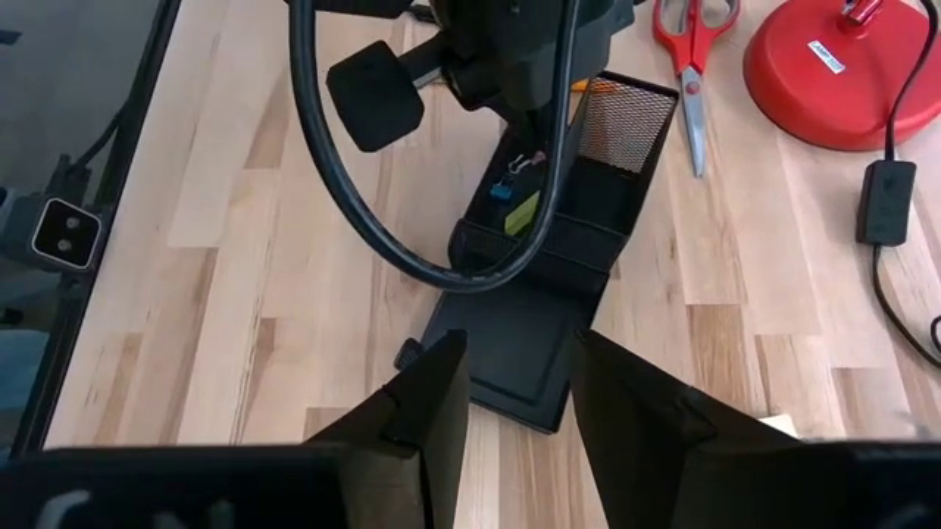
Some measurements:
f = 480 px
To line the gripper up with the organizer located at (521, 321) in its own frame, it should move 1.8 cm to the right and 10.0 cm down.
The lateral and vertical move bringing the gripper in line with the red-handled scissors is 17.3 cm to the right and 10.8 cm up.
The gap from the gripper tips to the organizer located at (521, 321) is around 23.2 cm.
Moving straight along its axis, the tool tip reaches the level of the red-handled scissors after 36.4 cm.
